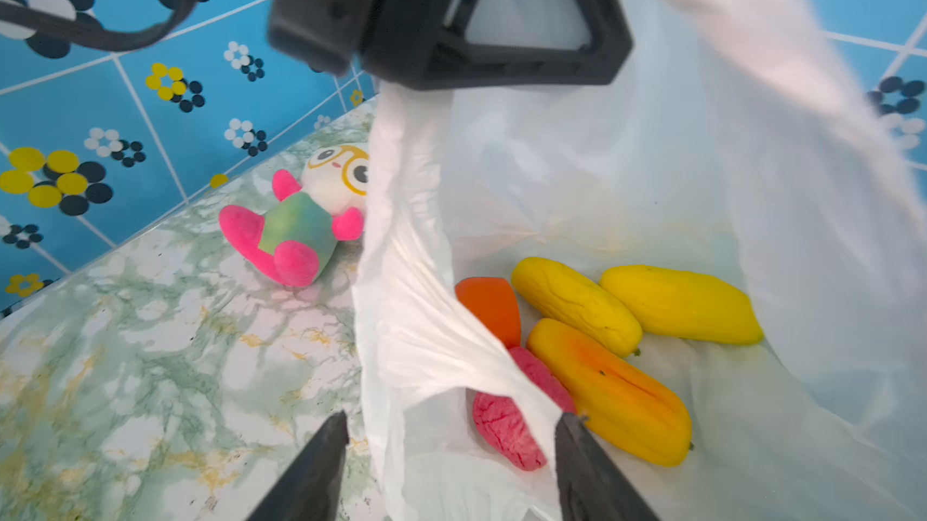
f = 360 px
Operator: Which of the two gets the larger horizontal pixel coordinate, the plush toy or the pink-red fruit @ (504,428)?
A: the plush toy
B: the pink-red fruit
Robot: B
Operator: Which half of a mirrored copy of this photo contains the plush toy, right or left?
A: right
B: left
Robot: A
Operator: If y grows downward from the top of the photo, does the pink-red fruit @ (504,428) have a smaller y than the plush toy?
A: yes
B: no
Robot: B
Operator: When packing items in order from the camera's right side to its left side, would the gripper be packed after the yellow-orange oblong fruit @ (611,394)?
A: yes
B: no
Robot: A
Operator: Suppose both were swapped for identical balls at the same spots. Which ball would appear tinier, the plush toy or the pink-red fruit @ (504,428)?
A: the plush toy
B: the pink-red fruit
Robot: A
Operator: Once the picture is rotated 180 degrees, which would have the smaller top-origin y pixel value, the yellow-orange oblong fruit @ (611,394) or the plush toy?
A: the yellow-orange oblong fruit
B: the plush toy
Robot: A
